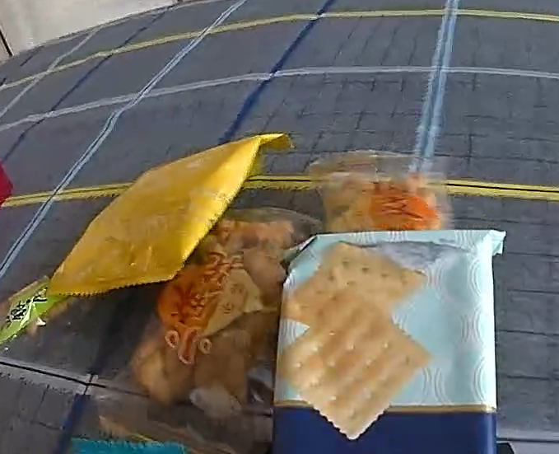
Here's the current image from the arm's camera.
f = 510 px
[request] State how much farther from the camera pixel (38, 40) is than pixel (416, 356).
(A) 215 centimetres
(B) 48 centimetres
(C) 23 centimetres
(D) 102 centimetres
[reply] (D) 102 centimetres
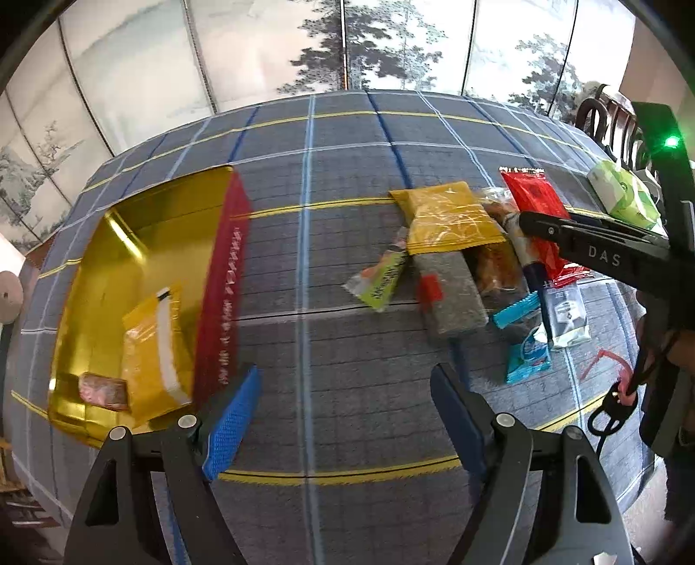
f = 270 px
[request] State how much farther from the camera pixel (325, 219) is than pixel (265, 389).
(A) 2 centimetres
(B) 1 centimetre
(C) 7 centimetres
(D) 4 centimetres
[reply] (C) 7 centimetres
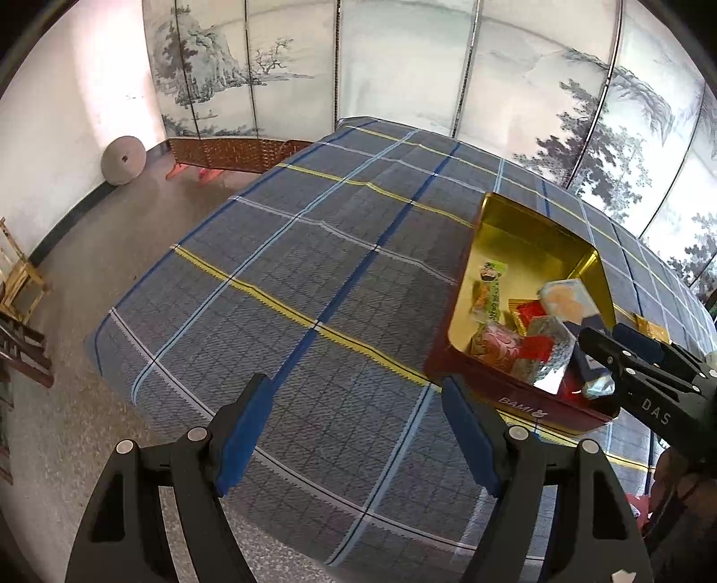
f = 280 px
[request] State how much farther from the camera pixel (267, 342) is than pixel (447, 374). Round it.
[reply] 3 centimetres
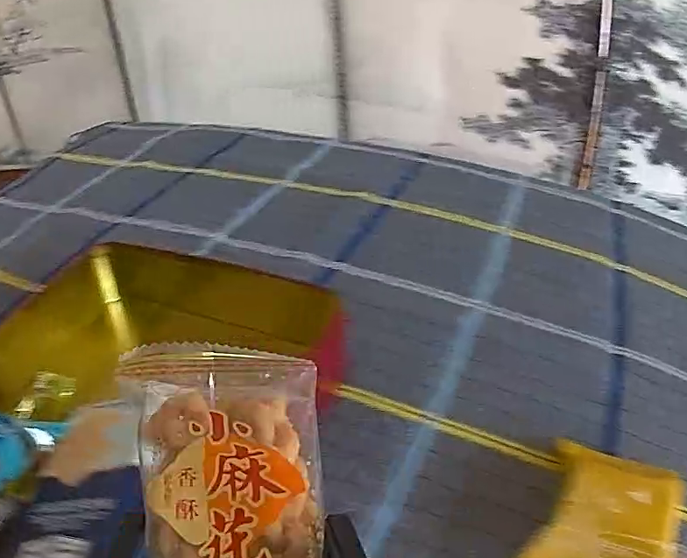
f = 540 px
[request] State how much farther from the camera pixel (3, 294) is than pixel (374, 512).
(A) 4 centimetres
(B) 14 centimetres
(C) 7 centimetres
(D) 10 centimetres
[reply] (B) 14 centimetres
